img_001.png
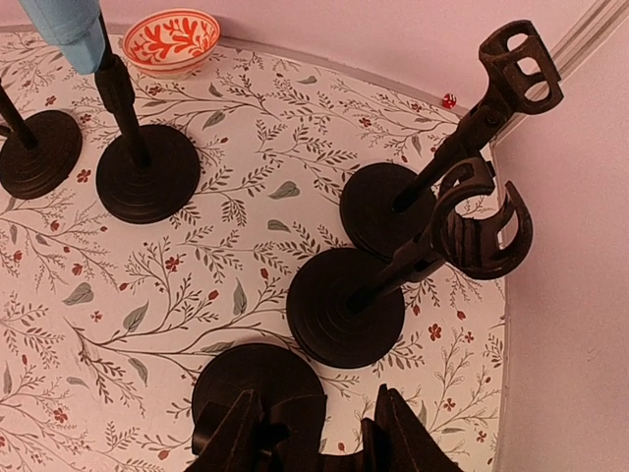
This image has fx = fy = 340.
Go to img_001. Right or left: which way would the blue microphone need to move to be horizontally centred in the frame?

right

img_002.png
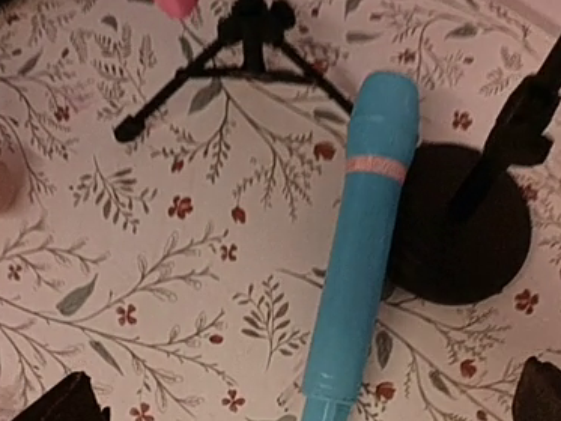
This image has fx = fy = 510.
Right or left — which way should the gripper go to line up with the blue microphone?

right

